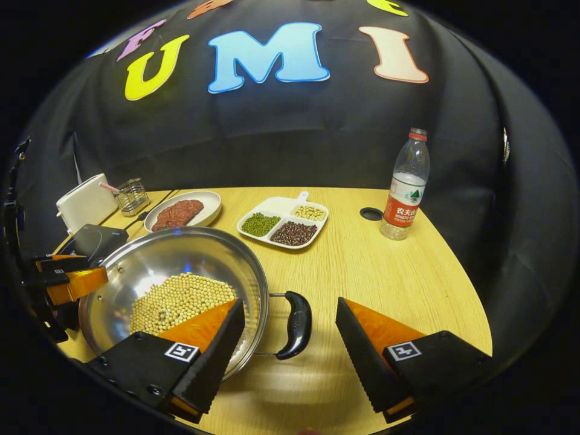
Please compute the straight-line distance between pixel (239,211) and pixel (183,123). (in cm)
Roughly 39.9 centimeters.
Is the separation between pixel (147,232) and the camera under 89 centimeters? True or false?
true
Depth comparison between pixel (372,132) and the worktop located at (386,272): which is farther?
Pixel (372,132) sits farther back.
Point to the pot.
(174,289)
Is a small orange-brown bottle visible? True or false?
false
